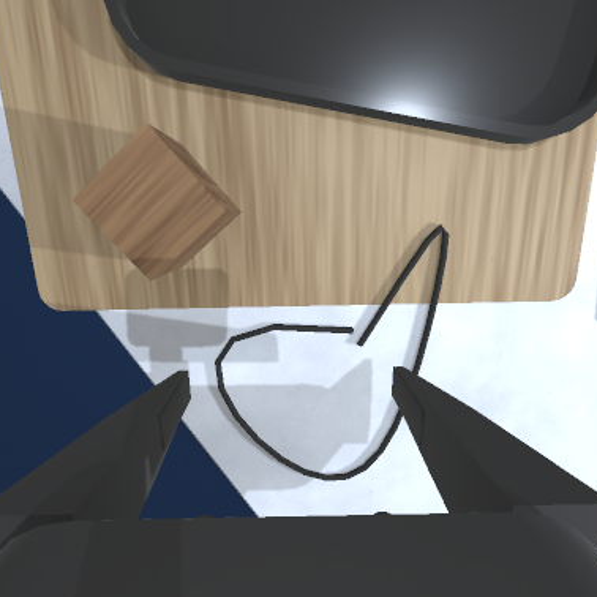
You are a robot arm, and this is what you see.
Along the tool axis, point [264, 193] sits beyond the tool tip by 3 centimetres.
To point right at the cube at [157, 202], I need to shift 5 centimetres to the left and 8 centimetres up.
In the wrist camera image, the vertical offset of point [264, 193] from the gripper's pointing line is 8 centimetres up.
